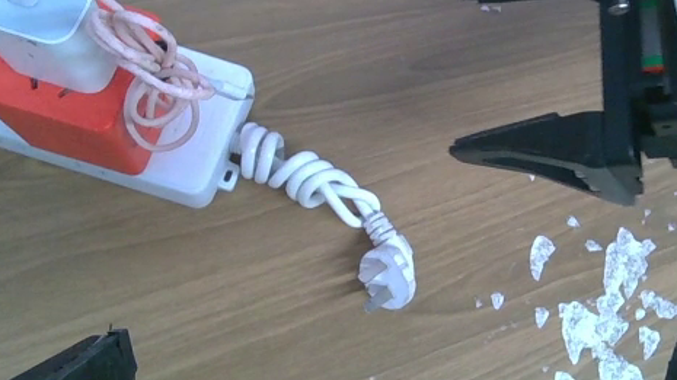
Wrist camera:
Prompt: Benchmarked against the loose plug @ 388,277, is the white charger plug @ 24,9 farther or closer from the viewer's standpoint?
[A] farther
[B] closer
Response: [B]

Prompt: Does the white charger plug @ 24,9 have to move farther from or closer to the camera to get to the white power strip?
[A] farther
[B] closer
Response: [A]

Prompt: Which direction, right or left, gets the white charger plug @ 24,9 over to the loose plug @ 388,277?
[A] right
[B] left
Response: [A]

Prompt: Relative position in the image: is the loose plug @ 388,277 right or left of the white power strip?
[A] right
[B] left
Response: [A]

